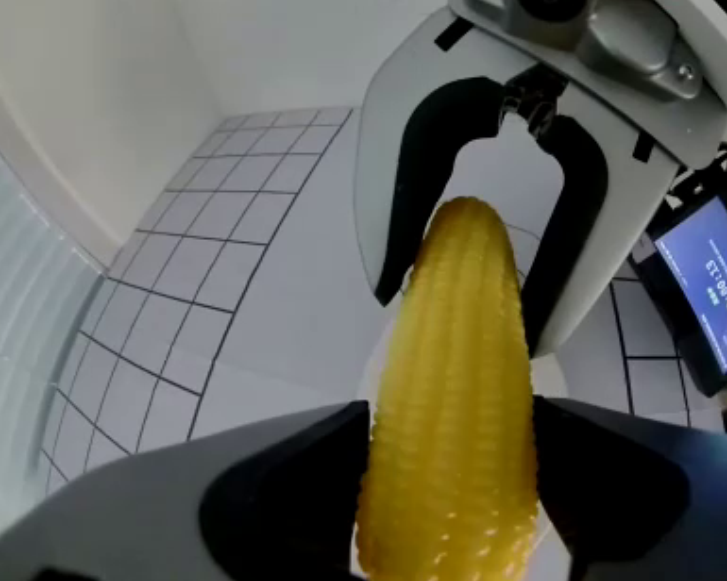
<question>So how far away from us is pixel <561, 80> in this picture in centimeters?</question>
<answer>5.9 cm</answer>
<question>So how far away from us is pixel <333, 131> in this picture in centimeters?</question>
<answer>34.0 cm</answer>
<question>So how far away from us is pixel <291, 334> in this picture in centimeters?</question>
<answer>21.1 cm</answer>
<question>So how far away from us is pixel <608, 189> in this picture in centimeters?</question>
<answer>6.0 cm</answer>
